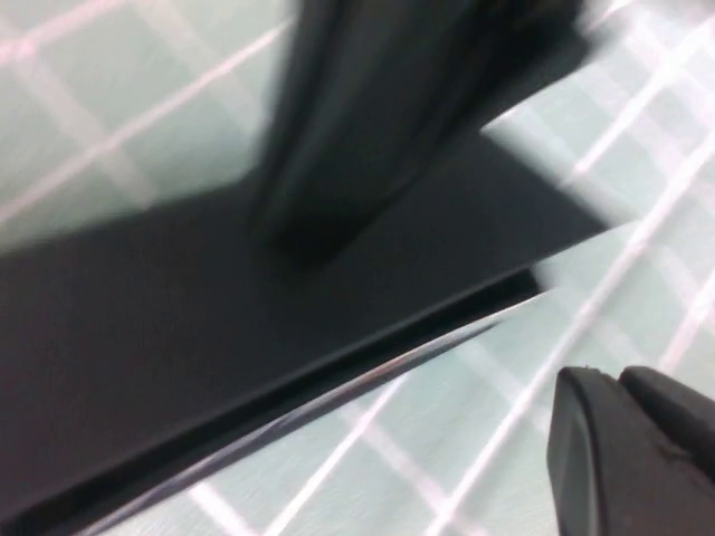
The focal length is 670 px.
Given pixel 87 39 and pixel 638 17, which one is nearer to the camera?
pixel 87 39

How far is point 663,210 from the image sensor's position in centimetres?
25.3

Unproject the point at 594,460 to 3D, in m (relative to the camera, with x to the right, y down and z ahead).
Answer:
(0.030, 0.023, 0.083)

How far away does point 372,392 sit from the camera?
192mm

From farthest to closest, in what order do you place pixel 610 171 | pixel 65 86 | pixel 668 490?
pixel 610 171
pixel 65 86
pixel 668 490

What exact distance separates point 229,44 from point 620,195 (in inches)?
5.77

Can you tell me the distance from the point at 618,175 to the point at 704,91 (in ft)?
0.240

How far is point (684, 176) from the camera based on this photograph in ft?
0.862

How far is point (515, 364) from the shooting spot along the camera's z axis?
0.209 meters

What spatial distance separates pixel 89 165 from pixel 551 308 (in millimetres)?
145

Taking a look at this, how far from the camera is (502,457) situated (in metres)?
0.197

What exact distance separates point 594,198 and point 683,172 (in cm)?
4.9

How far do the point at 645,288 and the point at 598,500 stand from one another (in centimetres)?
18.0

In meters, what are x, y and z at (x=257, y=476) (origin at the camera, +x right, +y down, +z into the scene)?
(-0.025, 0.052, 0.175)

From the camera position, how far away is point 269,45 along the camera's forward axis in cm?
21.7

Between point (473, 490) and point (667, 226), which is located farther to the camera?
point (667, 226)

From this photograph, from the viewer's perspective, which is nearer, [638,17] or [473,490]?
[473,490]

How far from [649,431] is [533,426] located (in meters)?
0.119

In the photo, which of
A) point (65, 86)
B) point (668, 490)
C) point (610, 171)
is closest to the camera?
point (668, 490)

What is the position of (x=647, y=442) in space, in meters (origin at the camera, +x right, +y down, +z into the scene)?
(0.038, 0.021, 0.087)

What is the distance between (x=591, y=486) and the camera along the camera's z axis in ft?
0.260

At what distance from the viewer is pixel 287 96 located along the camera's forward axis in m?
0.125

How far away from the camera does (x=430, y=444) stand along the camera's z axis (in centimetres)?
19.0
